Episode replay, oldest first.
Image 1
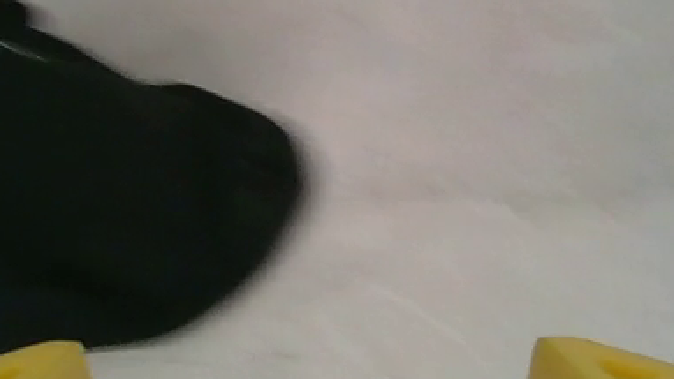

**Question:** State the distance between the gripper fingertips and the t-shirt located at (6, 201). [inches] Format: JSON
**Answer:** {"result_in": 7.0}

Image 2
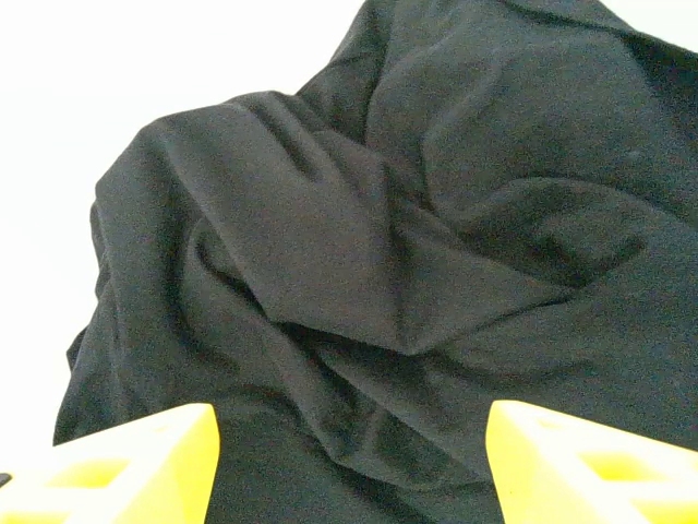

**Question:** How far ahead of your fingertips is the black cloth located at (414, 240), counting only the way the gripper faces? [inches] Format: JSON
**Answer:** {"result_in": 5.1}

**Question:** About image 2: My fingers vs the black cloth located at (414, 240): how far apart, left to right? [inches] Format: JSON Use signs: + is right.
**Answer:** {"right_in": 1.3}

